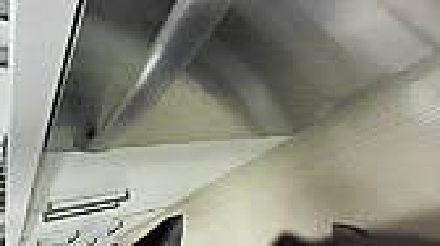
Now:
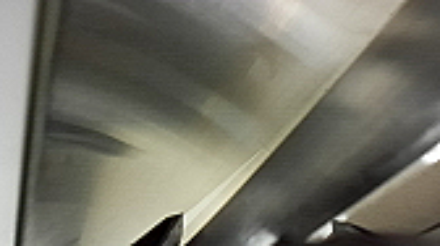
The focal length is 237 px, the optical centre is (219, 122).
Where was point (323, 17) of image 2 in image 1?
out of view
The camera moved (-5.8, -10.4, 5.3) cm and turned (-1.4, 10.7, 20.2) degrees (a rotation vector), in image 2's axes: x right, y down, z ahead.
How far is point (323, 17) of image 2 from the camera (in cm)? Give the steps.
Match in image 1: out of view, so can't triangulate
Depth by eye ≈ 20.0 cm
